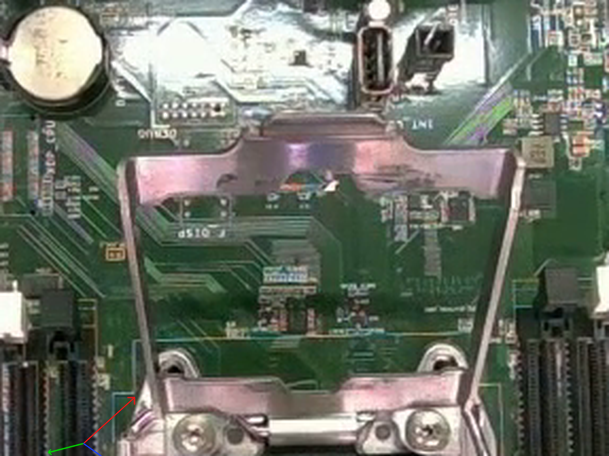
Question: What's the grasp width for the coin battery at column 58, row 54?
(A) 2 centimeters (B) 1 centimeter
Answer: A

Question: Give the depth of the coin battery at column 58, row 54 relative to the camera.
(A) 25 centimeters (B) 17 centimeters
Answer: B

